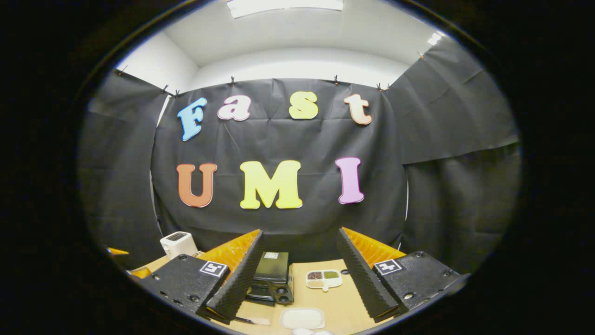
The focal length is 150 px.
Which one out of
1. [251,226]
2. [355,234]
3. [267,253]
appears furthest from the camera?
[251,226]

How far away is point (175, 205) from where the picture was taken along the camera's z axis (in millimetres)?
679

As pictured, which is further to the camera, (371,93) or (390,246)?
(371,93)

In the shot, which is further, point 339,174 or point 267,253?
point 339,174

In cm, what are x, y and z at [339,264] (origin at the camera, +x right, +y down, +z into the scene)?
(22.2, 57.8, 62.2)

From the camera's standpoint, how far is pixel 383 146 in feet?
2.893

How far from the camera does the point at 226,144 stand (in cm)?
80.6

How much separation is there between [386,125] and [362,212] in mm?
724

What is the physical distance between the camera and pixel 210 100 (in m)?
0.835

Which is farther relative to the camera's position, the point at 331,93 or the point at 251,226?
the point at 331,93

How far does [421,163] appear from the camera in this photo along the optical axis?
66.5 centimetres

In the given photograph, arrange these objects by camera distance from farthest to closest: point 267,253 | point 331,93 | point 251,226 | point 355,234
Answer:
1. point 331,93
2. point 251,226
3. point 267,253
4. point 355,234

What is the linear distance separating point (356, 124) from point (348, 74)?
659 millimetres

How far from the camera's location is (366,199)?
0.821 metres

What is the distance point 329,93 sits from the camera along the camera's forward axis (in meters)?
0.952

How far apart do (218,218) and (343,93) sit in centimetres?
129.8

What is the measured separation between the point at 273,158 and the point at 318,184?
306mm

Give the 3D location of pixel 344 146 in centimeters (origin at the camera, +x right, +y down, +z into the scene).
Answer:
(28.6, -16.8, 87.8)

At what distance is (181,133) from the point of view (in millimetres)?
761

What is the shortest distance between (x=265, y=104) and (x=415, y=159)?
106.3 cm

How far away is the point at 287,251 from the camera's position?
2.373ft

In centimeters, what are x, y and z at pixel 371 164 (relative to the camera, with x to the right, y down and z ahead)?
(46.2, -4.1, 85.5)

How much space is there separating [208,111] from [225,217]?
2.650 feet
